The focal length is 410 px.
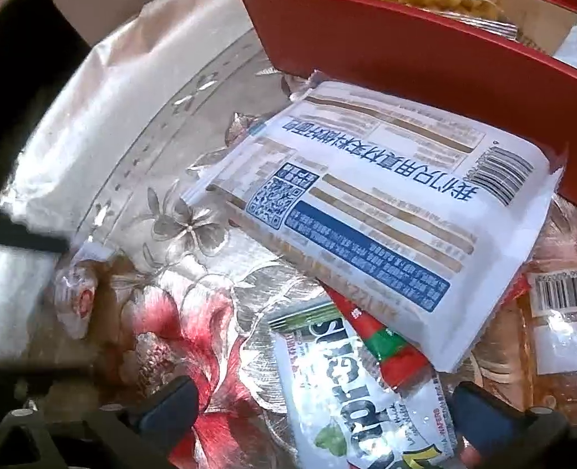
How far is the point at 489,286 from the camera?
0.376ft

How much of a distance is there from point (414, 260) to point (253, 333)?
86 millimetres

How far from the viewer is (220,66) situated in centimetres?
28.0

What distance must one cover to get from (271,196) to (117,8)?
0.315m

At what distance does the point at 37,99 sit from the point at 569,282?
19.10 inches

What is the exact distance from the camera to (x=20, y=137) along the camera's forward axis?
1.239 ft

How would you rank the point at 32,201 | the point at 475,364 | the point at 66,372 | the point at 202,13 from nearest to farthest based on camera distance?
the point at 475,364, the point at 66,372, the point at 32,201, the point at 202,13

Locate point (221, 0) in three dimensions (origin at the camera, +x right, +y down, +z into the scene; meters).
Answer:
(-0.065, -0.217, 0.336)

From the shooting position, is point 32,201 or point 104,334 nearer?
point 104,334

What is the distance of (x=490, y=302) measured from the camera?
11.3cm

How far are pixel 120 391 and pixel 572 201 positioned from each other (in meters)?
0.241

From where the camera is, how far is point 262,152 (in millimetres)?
181

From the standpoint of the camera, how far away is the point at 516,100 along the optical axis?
141mm

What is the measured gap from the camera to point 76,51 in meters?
0.331

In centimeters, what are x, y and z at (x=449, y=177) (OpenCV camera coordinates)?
(5.6, -2.1, 13.7)

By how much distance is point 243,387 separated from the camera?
172mm

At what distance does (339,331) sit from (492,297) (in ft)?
0.196

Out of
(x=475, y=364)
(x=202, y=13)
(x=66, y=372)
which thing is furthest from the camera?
(x=202, y=13)

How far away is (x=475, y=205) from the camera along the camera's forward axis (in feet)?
0.417

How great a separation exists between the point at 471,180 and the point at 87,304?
19.8 cm

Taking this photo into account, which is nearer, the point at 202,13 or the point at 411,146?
the point at 411,146

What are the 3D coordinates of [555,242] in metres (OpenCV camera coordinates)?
(0.108, 0.000, 0.144)

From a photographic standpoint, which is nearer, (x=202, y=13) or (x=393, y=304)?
(x=393, y=304)
